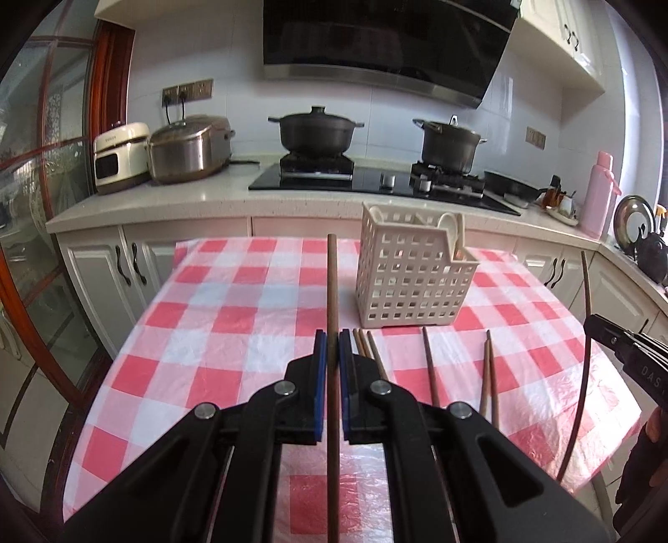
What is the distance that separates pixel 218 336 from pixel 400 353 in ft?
0.758

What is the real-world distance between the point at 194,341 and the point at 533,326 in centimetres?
53.3

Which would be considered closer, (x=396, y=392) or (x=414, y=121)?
(x=396, y=392)

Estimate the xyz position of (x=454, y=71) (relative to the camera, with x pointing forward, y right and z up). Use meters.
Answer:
(0.693, 0.482, 0.805)

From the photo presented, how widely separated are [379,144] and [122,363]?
1130 mm

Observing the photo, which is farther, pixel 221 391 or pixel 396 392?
pixel 221 391

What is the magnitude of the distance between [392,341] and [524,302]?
0.318 metres

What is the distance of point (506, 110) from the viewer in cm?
89.5

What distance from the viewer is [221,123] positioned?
69.3cm

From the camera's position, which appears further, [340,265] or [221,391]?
[340,265]

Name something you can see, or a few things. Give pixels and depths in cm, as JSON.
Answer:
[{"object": "white perforated utensil basket", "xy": [411, 288], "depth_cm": 30.5}, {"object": "table", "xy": [234, 334], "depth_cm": 30.9}, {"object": "brown chopstick", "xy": [332, 293], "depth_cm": 15.2}, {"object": "loose chopsticks", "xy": [430, 368], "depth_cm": 27.8}]

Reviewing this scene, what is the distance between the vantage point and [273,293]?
1.284 feet

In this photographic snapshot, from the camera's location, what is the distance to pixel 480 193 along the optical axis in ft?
2.472

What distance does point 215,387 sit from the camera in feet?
0.780

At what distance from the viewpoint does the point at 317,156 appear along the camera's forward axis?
0.704m

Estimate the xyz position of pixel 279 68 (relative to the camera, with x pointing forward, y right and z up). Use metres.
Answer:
(0.720, -0.199, 0.771)

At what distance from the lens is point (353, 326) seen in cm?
34.1

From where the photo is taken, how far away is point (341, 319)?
0.350 m
